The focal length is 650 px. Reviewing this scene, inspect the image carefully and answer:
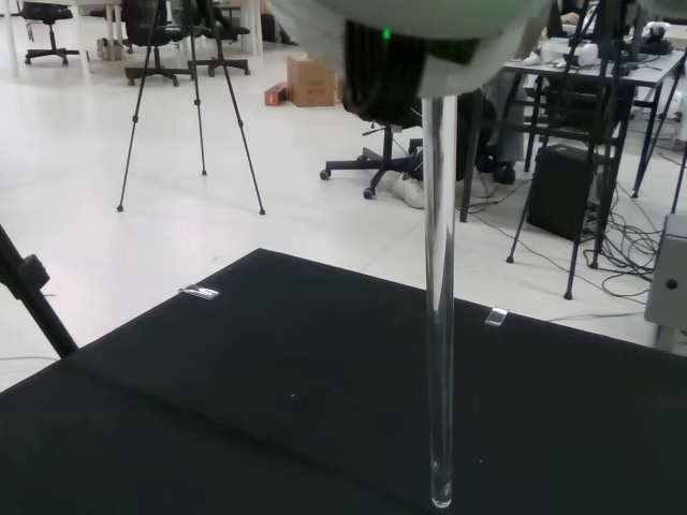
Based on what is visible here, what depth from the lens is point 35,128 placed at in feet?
14.20

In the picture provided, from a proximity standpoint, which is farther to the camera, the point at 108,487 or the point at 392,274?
the point at 392,274

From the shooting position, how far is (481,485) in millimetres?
516

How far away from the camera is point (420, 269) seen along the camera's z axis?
2661 millimetres

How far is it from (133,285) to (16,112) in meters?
2.97

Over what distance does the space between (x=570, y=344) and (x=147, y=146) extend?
3.77 m

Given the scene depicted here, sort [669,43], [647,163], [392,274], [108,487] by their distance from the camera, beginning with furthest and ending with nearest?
[647,163], [669,43], [392,274], [108,487]

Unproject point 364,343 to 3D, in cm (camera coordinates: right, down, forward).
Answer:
(1.9, 9.1, 69.8)

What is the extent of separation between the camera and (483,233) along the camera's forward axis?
3045 millimetres

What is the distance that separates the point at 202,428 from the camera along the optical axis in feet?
1.85

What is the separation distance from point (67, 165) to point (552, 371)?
3.53m

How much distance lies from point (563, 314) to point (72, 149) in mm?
3000

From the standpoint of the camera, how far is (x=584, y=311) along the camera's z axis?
241.4 cm

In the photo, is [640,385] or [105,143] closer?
[640,385]

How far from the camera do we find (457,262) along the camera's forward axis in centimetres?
274.2

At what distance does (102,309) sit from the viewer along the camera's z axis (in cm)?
226.2

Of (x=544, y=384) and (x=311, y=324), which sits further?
(x=311, y=324)

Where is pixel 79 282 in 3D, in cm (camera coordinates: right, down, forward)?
(-98.2, 8.9, 243.3)

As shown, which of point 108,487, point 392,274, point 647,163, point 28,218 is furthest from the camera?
point 647,163

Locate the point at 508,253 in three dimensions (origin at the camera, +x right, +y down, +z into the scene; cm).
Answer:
(69.8, -2.1, 283.7)

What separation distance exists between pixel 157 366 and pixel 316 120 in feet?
14.45

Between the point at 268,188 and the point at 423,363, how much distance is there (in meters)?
2.90

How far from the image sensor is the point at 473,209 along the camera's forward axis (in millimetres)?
3345
